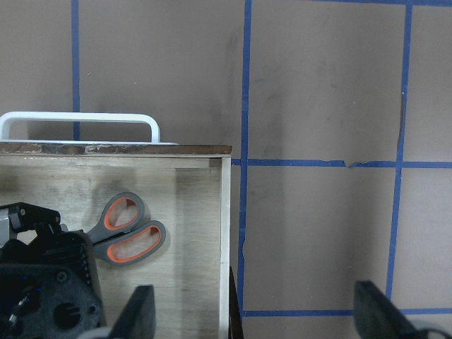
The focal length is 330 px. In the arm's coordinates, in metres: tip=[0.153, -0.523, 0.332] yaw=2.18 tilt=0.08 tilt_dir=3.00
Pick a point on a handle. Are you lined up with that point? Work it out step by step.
Handle: at (8, 118)
Where the gripper would land: (231, 219)
Gap right in the picture: about -0.226 m
Gap up in the picture: about 0.110 m
Picture right, in the arm's axes = (cos(yaw), sin(yaw)) = (cos(2.18), sin(2.18)) = (-0.572, 0.820)
Picture up, in the arm's axes = (-sin(yaw), cos(yaw)) = (-0.820, -0.572)
Move = gap right * picture right + gap up * picture up = -0.226 * (-0.572, 0.820) + 0.110 * (-0.820, -0.572) = (0.039, -0.248) m
Target = tip + move = (0.153, -0.523) + (0.039, -0.248) = (0.192, -0.771) m
Length of the move = sqrt(0.039^2 + (-0.248)^2) = 0.251 m
Lined up (within 0.02 m)? 0.251 >= 0.02, so no
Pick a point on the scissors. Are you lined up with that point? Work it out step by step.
Scissors: at (121, 225)
Where the gripper would land: (231, 219)
Gap right in the picture: about -0.122 m
Gap up in the picture: about -0.010 m
Picture right, in the arm's axes = (cos(yaw), sin(yaw)) = (cos(2.18), sin(2.18)) = (-0.572, 0.820)
Picture up, in the arm's axes = (-sin(yaw), cos(yaw)) = (-0.820, -0.572)
Move = gap right * picture right + gap up * picture up = -0.122 * (-0.572, 0.820) + (-0.010) * (-0.820, -0.572) = (0.078, -0.094) m
Target = tip + move = (0.153, -0.523) + (0.078, -0.094) = (0.231, -0.617) m
Length of the move = sqrt(0.078^2 + (-0.094)^2) = 0.122 m
Lined up (within 0.02 m)? 0.122 >= 0.02, so no
